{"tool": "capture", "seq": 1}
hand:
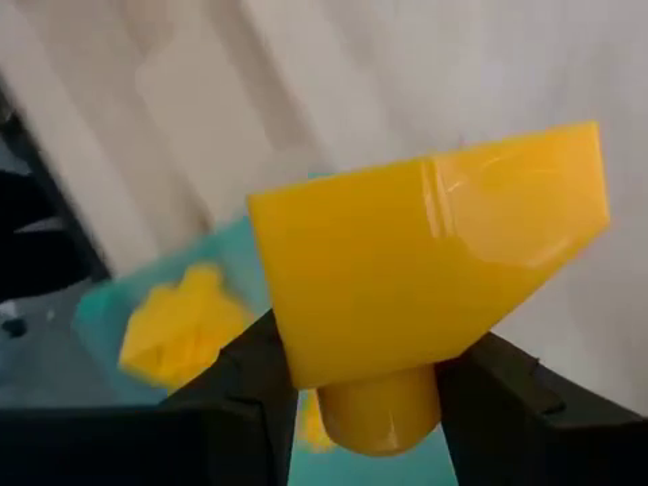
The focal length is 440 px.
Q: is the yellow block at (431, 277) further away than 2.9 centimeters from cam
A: Yes
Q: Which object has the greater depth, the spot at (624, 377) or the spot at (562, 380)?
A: The spot at (624, 377)
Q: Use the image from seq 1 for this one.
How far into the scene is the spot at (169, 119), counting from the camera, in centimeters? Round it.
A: 30 centimeters
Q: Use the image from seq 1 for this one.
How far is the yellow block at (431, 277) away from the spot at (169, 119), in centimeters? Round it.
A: 28 centimeters
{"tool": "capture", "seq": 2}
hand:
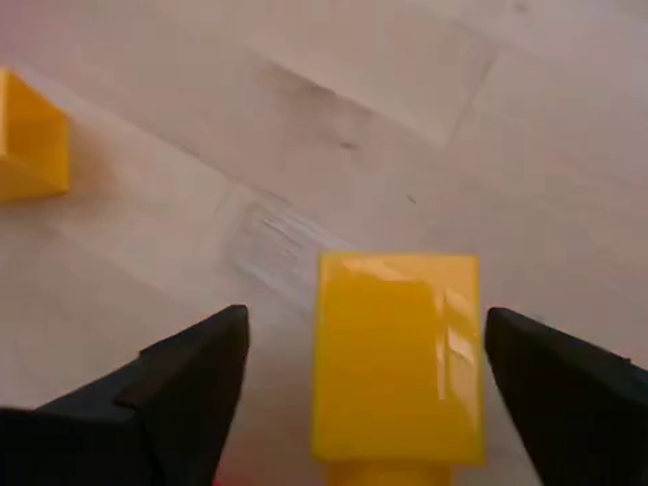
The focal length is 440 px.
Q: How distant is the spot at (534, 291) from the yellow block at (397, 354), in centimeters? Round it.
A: 8 centimeters
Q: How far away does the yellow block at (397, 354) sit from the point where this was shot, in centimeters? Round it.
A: 8 centimeters
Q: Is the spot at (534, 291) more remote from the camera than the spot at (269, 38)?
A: No
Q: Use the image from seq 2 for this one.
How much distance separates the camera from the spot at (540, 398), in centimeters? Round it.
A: 8 centimeters
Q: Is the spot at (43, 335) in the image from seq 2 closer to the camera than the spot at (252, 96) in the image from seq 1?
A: Yes
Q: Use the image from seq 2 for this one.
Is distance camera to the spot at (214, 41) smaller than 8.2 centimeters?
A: No
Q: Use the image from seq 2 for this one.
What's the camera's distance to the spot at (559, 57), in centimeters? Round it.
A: 16 centimeters
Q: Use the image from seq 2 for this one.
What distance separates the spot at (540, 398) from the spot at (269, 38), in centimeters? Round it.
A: 16 centimeters
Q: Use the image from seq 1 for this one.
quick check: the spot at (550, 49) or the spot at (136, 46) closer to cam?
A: The spot at (550, 49)
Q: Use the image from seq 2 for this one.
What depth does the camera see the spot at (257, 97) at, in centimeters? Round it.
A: 17 centimeters
